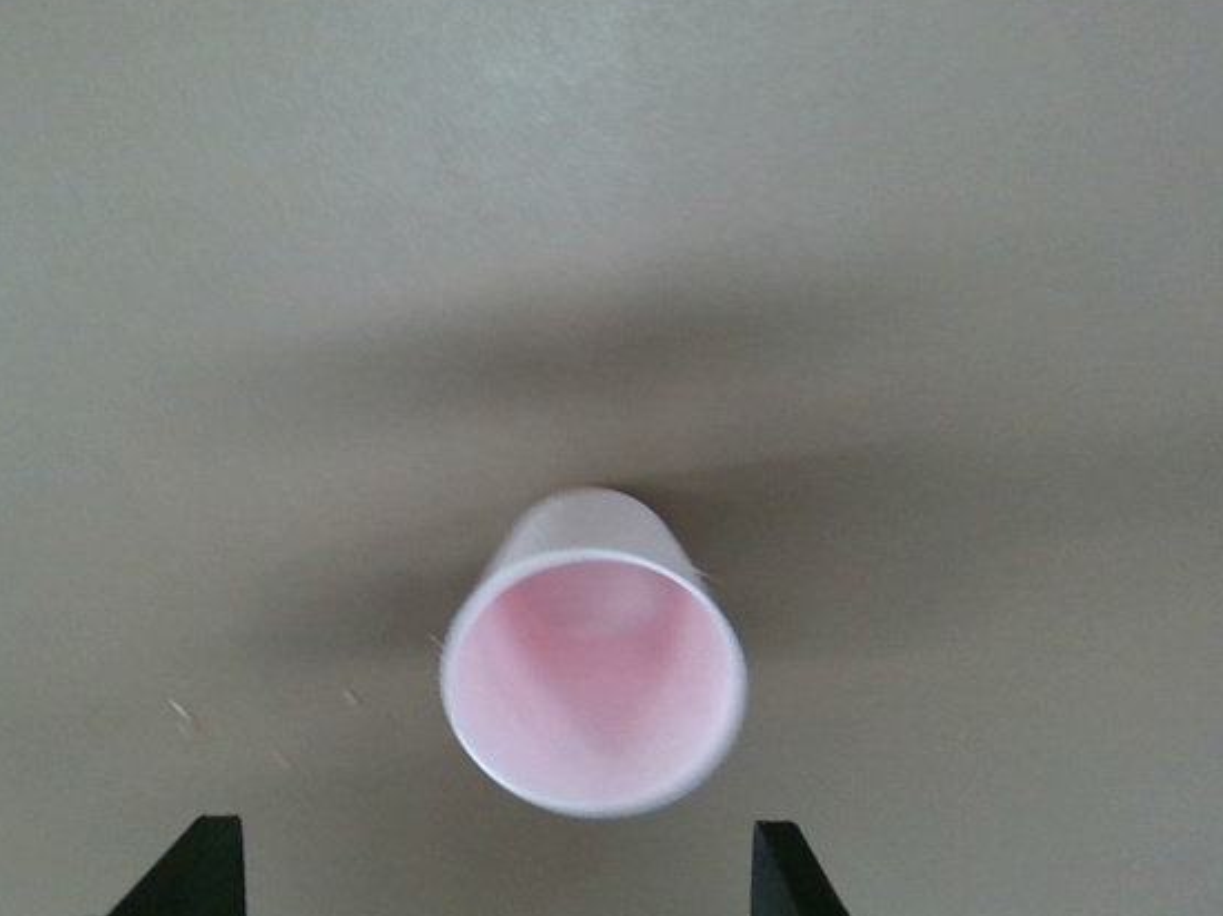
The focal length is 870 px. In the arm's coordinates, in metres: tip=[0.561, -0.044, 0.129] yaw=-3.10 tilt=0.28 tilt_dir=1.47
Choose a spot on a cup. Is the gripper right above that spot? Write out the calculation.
Cup: pixel (610, 599)
Spot straight below the gripper: (541, 548)
Offset right in the picture ≈ 0.023 m
Offset up in the picture ≈ -0.017 m
Picture right, in the arm's axes = (cos(yaw), sin(yaw)) = (cos(-3.10), sin(-3.10)) = (-0.999, -0.042)
Picture up, in the arm's axes = (-sin(yaw), cos(yaw)) = (0.042, -0.999)
Move = offset right × picture right + offset up × picture up = 0.023 × (-0.999, -0.042) + (-0.017) × (0.042, -0.999) = (-0.024, 0.016) m
Target = tip + move = (0.561, -0.044) + (-0.024, 0.016) = (0.537, -0.028) m
Distance to move = √((-0.024)² + 0.016²) = 0.029 m
Lined up (within 0.02 m)? 0.029 ≥ 0.02, so no
